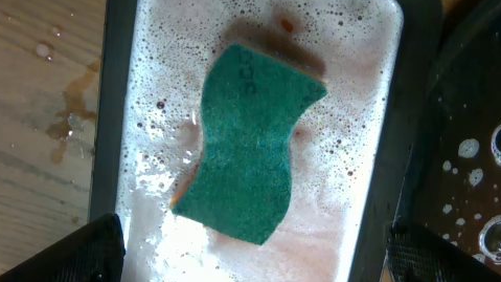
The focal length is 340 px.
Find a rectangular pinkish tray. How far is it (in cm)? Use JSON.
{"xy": [116, 81], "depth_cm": 21.0}
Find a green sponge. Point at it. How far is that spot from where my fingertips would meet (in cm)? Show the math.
Where the fingertips would meet: at (252, 233), depth ≈ 9.5 cm
Green sponge: at (249, 143), depth ≈ 21.1 cm
Forward = object depth - fingertip depth = 21.1 - 9.5 = 11.6 cm
Right of the fingertips ≈ -0.3 cm
Down from the fingertips ≈ -1.5 cm
Total distance = √(forward² + right² + down²) = √(11.6² + (-0.3)² + (-1.5)²) = 11.7 cm
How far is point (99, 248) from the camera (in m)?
0.082
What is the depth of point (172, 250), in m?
0.238
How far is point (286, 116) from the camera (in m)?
0.209
